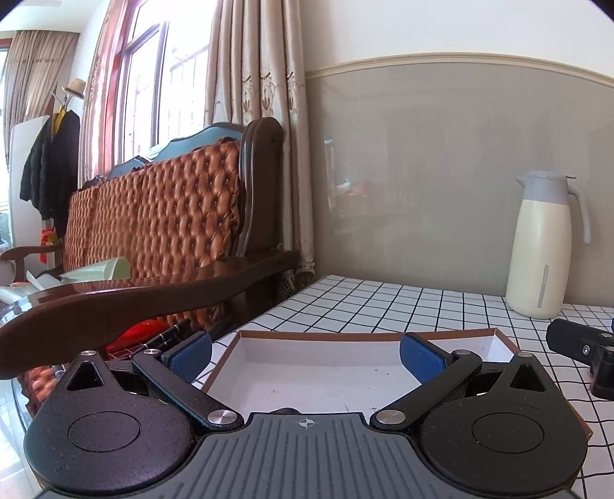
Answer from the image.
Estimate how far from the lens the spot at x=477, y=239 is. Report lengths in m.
0.556 m
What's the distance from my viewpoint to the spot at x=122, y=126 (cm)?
142.9 cm
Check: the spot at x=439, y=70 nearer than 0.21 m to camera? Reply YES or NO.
NO
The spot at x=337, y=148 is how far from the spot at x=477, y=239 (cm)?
40.0 cm
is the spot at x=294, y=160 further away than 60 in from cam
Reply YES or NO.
NO
